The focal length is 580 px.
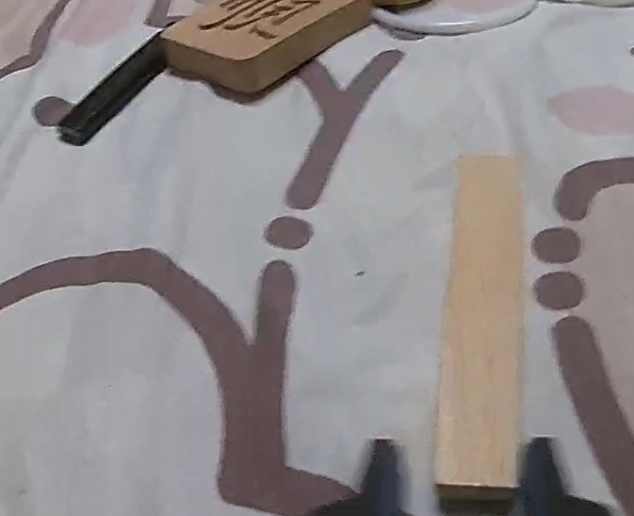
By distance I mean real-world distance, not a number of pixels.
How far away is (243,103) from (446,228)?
98 mm

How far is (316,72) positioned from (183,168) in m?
0.065

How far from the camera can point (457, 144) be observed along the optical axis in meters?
0.183

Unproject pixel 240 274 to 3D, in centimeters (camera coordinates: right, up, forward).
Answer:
(-2.2, -0.4, 16.3)

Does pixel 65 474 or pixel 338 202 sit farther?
pixel 338 202

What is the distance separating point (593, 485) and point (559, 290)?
54 millimetres

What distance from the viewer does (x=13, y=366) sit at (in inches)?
6.06

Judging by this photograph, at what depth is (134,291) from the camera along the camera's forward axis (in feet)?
0.543

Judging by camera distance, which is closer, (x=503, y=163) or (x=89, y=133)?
(x=503, y=163)

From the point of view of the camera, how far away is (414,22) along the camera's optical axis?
23.3 centimetres

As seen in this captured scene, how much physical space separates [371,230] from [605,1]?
17.2 cm

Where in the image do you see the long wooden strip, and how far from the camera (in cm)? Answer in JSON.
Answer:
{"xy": [482, 324], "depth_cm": 13.0}

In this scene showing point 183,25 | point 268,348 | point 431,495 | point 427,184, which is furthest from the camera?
point 183,25

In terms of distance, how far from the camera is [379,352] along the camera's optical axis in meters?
0.141

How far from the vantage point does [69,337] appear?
158 mm

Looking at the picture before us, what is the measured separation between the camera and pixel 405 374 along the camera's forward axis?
136 mm

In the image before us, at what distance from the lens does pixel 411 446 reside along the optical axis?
12.5 centimetres

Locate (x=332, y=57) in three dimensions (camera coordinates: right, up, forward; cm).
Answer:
(0.3, 8.1, 22.5)
